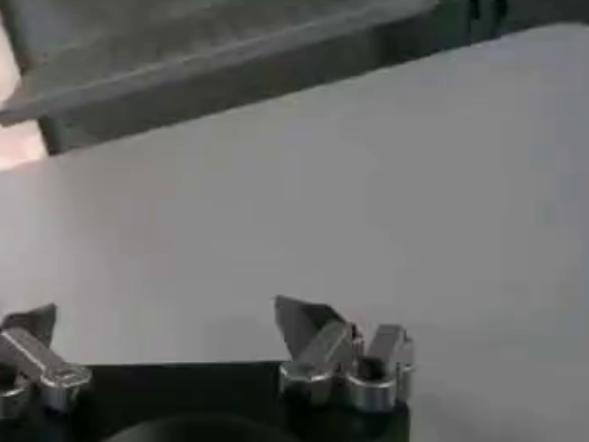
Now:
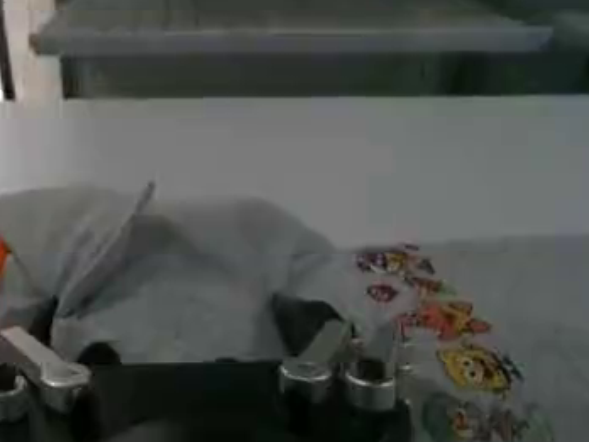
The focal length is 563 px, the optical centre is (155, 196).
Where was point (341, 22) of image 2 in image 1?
[255, 30]
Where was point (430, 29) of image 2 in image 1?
[332, 16]
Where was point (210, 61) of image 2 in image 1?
[167, 87]
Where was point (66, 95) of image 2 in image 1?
[49, 151]
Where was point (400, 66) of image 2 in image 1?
[337, 47]
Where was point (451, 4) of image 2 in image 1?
out of view
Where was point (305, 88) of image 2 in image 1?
[258, 89]
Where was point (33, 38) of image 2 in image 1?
out of view
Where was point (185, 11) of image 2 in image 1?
[125, 53]
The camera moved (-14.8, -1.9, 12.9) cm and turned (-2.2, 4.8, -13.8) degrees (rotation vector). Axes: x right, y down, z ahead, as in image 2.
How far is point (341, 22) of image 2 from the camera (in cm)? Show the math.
In image 1: (255, 30)
Lens distortion: small
With the camera's turn undone = (255, 30) rotated by (2.2, -4.8, 13.8) degrees = (247, 32)
Disparity in x = 247 - 341 = -94 px
Pixels from centre = 247 - 155 = 92 px
Depth = (focal length * move right - pixels from centre * move ahead) / disparity = (563 * (-14.8) - 92 * 12.9) / (-94) = (-8332.4 - 1186.8) / (-94) = -9519.2 / (-94) = 101.3 cm
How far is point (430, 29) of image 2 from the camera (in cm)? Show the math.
In image 1: (332, 16)
Lens distortion: small
With the camera's turn undone = (332, 16) rotated by (2.2, -4.8, 13.8) degrees = (323, 38)
Disparity in x = 323 - 430 = -107 px
Pixels from centre = 323 - 155 = 168 px
Depth = (focal length * move right - pixels from centre * move ahead) / disparity = (563 * (-14.8) - 168 * 12.9) / (-107) = (-8332.4 - 2167.2) / (-107) = -10499.6 / (-107) = 98.1 cm
